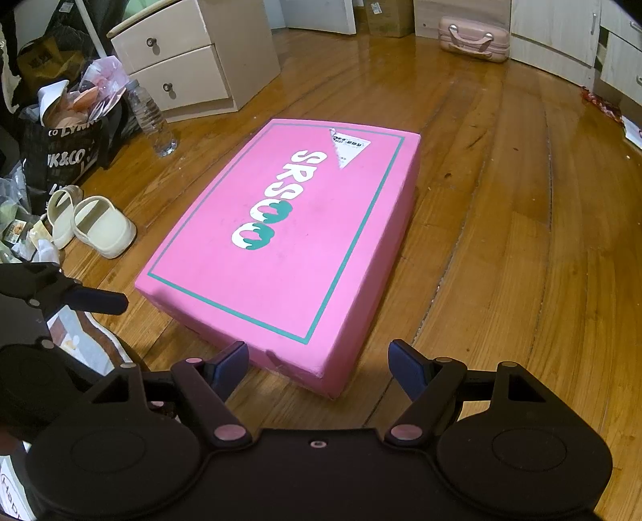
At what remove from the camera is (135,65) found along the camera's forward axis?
54.0 centimetres

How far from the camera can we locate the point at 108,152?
65.7cm

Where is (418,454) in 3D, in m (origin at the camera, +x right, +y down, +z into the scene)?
(0.020, 0.035, 0.051)

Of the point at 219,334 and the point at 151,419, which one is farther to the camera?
the point at 219,334

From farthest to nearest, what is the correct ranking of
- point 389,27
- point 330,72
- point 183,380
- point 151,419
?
point 389,27 > point 330,72 > point 183,380 > point 151,419

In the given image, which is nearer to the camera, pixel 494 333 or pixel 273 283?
pixel 273 283

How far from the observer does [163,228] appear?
45.8cm

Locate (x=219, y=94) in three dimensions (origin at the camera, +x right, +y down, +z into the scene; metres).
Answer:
(-0.242, -0.462, 0.614)

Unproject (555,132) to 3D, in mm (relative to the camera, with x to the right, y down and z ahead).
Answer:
(556, -345, 469)

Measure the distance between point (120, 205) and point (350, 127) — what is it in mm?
514

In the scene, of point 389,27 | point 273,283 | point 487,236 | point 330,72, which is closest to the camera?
point 273,283

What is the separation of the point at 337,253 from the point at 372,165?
0.367 ft

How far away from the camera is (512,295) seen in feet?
0.978

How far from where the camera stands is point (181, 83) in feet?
1.932

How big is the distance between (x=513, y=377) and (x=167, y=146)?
75.9 centimetres

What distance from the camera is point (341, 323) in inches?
7.68

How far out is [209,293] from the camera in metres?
0.226

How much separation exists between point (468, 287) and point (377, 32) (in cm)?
129.4

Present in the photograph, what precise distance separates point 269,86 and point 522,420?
932mm

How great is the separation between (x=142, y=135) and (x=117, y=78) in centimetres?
21.6

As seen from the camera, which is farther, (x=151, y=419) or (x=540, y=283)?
(x=540, y=283)

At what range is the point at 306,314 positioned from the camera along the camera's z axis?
20.2 centimetres

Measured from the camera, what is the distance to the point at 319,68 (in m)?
0.777
